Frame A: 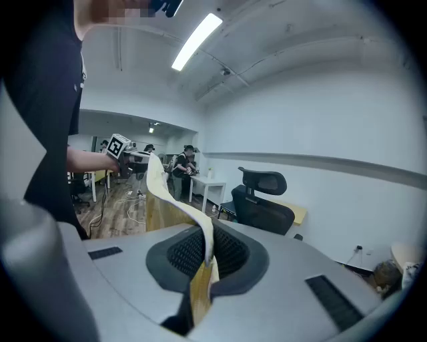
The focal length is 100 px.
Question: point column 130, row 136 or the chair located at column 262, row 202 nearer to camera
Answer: Of point column 130, row 136 and the chair located at column 262, row 202, the lower depth value goes to the chair located at column 262, row 202.

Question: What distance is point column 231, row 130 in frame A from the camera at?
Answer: Along the camera's viewing axis, point column 231, row 130 in frame A is 2.33 meters out.

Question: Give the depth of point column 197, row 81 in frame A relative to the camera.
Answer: Point column 197, row 81 in frame A sits 2.34 meters from the camera.

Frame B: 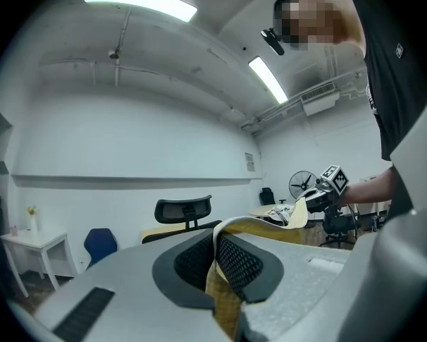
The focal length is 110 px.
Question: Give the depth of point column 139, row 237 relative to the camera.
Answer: Point column 139, row 237 lies at roughly 1.23 meters from the camera.

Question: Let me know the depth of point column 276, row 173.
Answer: The distance between the lens and point column 276, row 173 is 3.04 meters.

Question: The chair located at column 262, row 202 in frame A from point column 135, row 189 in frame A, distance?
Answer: The segment joining the chair located at column 262, row 202 in frame A and point column 135, row 189 in frame A has a length of 4.06 meters.

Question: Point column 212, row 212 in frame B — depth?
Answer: Point column 212, row 212 in frame B appears at a camera distance of 2.08 meters.

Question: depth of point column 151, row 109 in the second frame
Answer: By my estimate, point column 151, row 109 in the second frame is 1.61 meters from the camera.

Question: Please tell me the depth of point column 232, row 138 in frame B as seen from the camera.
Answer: Point column 232, row 138 in frame B lies at roughly 2.80 meters from the camera.

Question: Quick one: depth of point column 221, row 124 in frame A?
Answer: The distance from the camera to point column 221, row 124 in frame A is 2.62 meters.

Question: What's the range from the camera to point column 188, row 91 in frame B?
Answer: The camera depth at point column 188, row 91 in frame B is 1.86 meters.

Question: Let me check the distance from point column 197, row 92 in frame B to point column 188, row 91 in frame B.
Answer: Point column 197, row 92 in frame B and point column 188, row 91 in frame B sit about 0.18 meters from each other.

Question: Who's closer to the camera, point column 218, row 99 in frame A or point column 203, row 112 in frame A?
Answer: Depth-wise, of point column 218, row 99 in frame A and point column 203, row 112 in frame A, the nearer is point column 218, row 99 in frame A.

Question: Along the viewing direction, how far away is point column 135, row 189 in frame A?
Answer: The depth of point column 135, row 189 in frame A is 3.13 meters.

